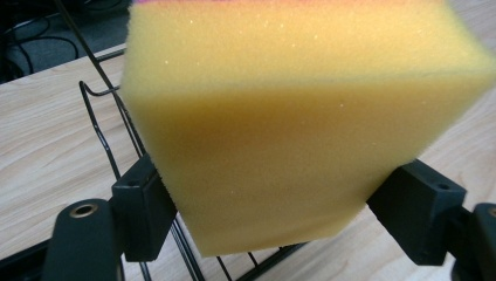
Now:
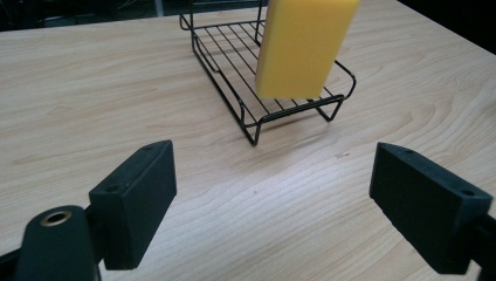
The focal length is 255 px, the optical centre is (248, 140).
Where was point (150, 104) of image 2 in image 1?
hidden
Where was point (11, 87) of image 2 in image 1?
out of view
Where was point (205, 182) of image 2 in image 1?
out of view
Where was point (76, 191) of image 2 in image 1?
out of view
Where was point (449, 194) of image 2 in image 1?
on the gripper
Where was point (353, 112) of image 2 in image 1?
hidden
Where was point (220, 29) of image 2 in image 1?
hidden
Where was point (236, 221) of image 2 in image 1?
out of view
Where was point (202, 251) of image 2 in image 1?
out of view
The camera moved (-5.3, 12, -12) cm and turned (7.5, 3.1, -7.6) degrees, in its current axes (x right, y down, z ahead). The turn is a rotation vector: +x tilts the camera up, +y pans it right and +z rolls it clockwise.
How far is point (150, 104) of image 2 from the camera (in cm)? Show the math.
Same point in image 1: hidden, so can't triangulate
Depth ~ 29.2 cm
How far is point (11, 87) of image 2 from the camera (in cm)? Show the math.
Same point in image 1: out of view, so can't triangulate
Depth ~ 28.0 cm
